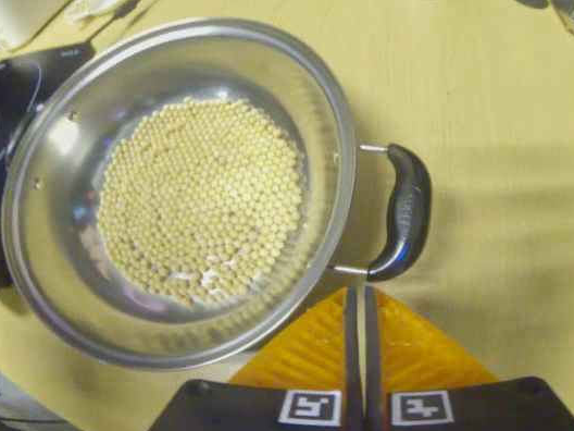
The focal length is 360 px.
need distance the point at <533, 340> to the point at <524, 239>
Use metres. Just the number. 0.085
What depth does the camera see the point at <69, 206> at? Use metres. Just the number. 0.275
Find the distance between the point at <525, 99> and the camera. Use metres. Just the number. 0.243
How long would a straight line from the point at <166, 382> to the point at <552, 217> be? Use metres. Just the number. 0.324
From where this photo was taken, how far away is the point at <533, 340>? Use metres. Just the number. 0.183
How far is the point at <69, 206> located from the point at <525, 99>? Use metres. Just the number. 0.433
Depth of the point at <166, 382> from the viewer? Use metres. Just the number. 0.227
